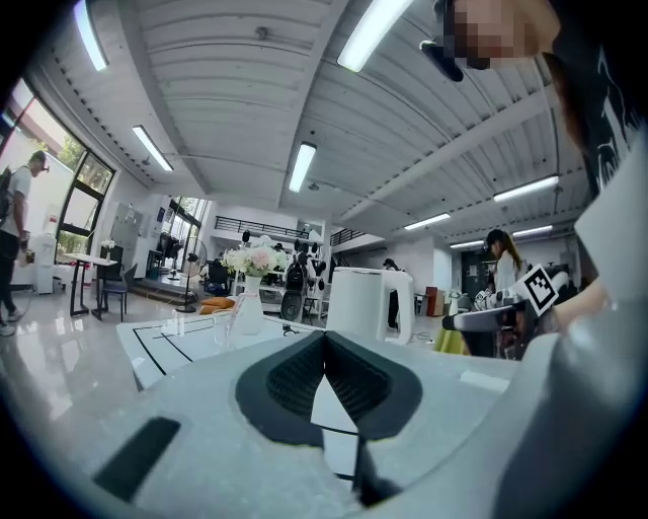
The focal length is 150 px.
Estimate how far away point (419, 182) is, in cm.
247.9
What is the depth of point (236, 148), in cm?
201.9
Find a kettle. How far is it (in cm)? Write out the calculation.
Pixel: (358, 305)
Endpoints: (330, 299), (413, 309)
Size in the image = √((413 − 330)² + (309 − 299)²) = 84 px
Physical size ≈ 17.3 cm
Depth = focal length × physical size ÷ size in the image = 150 × 17.3 ÷ 84 = 30.9 cm
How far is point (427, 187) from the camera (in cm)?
253.6
